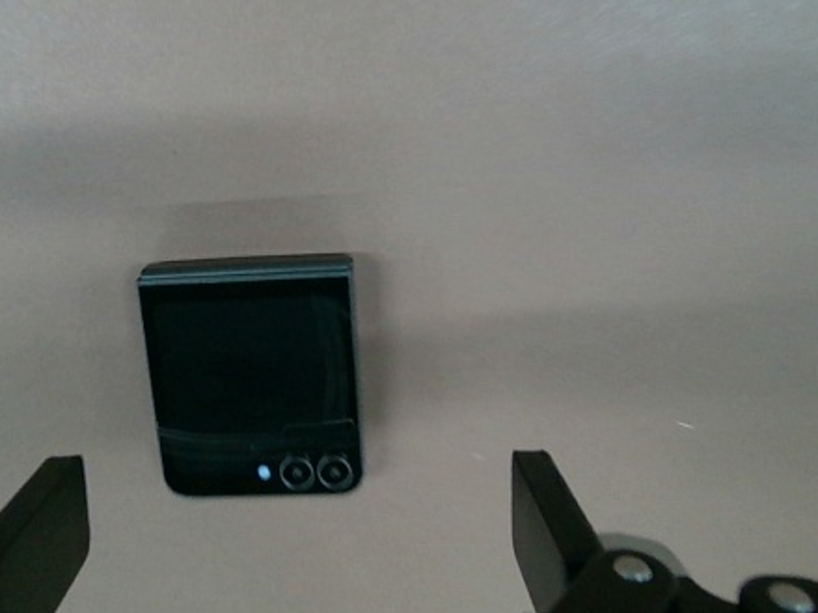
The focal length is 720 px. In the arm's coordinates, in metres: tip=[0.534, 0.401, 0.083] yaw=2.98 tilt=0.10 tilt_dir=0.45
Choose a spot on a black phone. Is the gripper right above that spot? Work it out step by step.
Black phone: at (250, 336)
Going straight down, the gripper lands at: (329, 352)
Error right in the image ≈ -0.026 m
Error up in the image ≈ 0.006 m
Image right, in the arm's axes = (cos(yaw), sin(yaw)) = (cos(2.98), sin(2.98)) = (-0.987, 0.161)
Image up, in the arm's axes = (-sin(yaw), cos(yaw)) = (-0.161, -0.987)
Move = error right · image right + error up · image up = -0.026 · (-0.987, 0.161) + 0.006 · (-0.161, -0.987) = (0.025, -0.010) m
Target = tip + move = (0.534, 0.401) + (0.025, -0.010) = (0.559, 0.391) m
Length of the move = √(0.025² + (-0.010)²) = 0.027 m
Lined up (within 0.02 m)? 0.027 ≥ 0.02, so no
